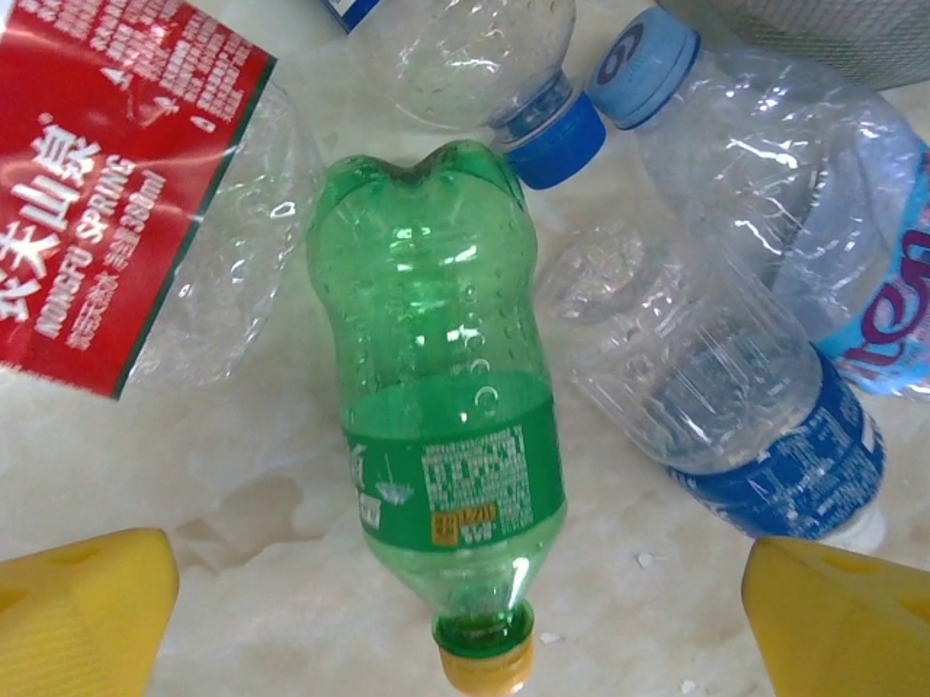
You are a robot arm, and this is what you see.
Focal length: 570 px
<question>When handing tools across in bottom-to-top image order, which of the blue cap at pixel 647,64 or the green bottle at pixel 422,250 passes over first?</question>
<answer>The green bottle.</answer>
<question>If a sheet slid horizontally across the camera's lens and covered the blue cap at pixel 647,64 before the green bottle at pixel 422,250, which side did it come in from, left or right?</question>
<answer>Right.</answer>
<question>Spin the picture a full turn in its own plane. Which side of the green bottle at pixel 422,250 is the blue cap at pixel 647,64 on then, left or right?</question>
<answer>Right.</answer>
